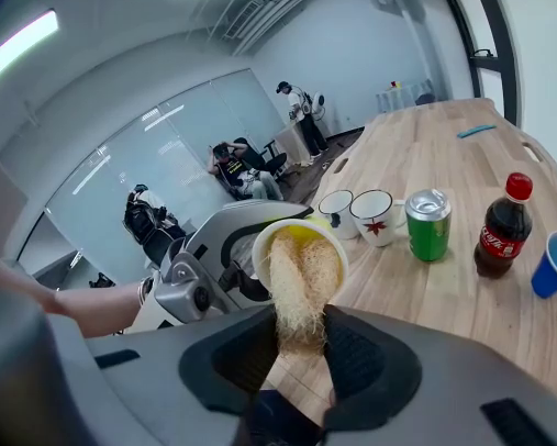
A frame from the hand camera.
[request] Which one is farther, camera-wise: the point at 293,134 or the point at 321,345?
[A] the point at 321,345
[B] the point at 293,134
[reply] B
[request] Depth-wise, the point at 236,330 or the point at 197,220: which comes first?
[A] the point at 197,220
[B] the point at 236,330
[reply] B
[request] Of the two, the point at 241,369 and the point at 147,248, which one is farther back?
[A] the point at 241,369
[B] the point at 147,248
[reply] B
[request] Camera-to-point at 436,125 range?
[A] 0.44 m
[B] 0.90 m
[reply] A
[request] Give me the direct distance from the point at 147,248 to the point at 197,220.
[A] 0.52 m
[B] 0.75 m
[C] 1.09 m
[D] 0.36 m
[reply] C
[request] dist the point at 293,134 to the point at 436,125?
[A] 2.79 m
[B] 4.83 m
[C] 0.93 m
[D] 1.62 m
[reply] A
